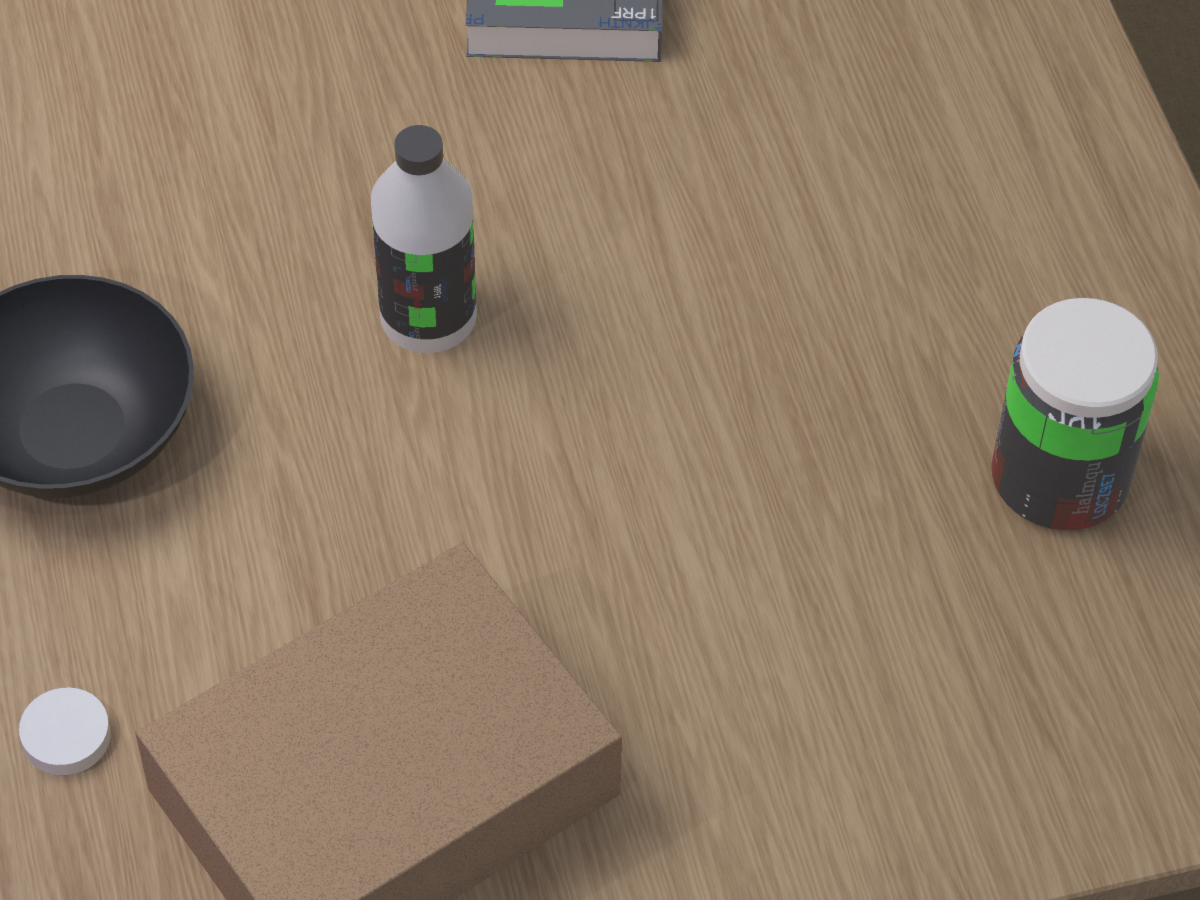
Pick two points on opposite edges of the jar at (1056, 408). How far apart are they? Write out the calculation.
Physical size ≈ 8.8 cm
Edges: (1005, 395), (1144, 432)
Size in the image = sqrt((1144 - 1005)^2 + (432 - 395)^2) = 144 px
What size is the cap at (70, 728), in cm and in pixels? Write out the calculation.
Physical size ≈ 5.3 cm
Edges: (22, 745), (107, 717)
Size in the image = sqrt((107 - 22)^2 + (745 - 717)^2) = 89 px
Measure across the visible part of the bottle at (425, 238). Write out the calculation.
Physical size ≈ 6.3 cm
Edges: (374, 241), (473, 236)
Size in the image = sqrt((473 - 374)^2 + (241 - 236)^2) = 99 px
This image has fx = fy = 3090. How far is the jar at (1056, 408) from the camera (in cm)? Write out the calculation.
Depth = focal length * physical size / size in the image = 3090 * 8.8 / 144 = 188.8 cm
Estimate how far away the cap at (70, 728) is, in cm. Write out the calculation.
Depth = focal length * physical size / size in the image = 3090 * 5.3 / 89 = 184.0 cm
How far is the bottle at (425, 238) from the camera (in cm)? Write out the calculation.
Depth = focal length * physical size / size in the image = 3090 * 6.3 / 99 = 196.6 cm
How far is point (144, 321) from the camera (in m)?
2.006
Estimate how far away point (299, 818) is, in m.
1.764
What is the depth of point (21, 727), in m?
1.862
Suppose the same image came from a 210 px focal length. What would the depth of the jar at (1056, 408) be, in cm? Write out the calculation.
Depth = focal length * physical size / size in the image = 210 * 8.8 / 144 = 12.8 cm
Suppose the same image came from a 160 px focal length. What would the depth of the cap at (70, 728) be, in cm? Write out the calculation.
Depth = focal length * physical size / size in the image = 160 * 5.3 / 89 = 9.5 cm
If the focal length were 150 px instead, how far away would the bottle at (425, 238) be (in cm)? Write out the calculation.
Depth = focal length * physical size / size in the image = 150 * 6.3 / 99 = 9.5 cm
